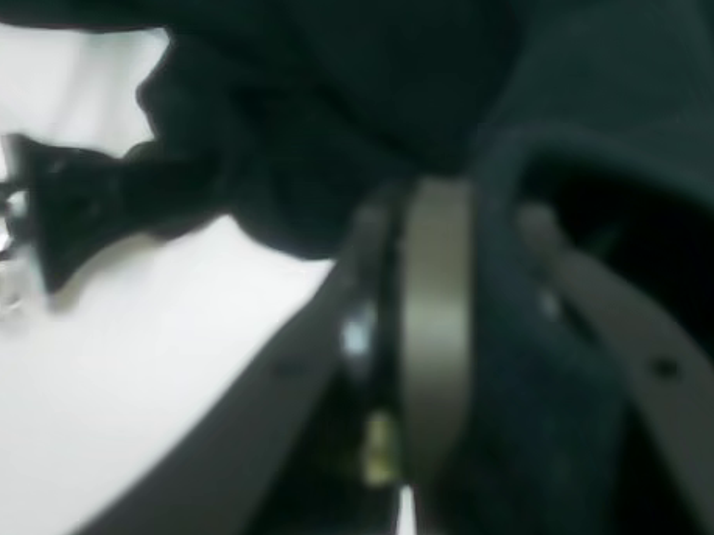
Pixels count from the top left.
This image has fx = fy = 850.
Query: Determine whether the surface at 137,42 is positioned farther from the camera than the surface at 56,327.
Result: yes
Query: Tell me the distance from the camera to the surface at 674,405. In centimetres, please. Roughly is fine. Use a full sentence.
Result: From the look of it, the surface at 674,405 is 8 cm from the camera.
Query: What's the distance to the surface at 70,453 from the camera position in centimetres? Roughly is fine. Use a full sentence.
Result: The surface at 70,453 is at a depth of 37 cm.
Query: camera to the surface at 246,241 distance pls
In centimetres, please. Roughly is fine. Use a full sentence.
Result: The surface at 246,241 is at a depth of 38 cm.
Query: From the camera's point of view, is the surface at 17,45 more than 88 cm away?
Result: no
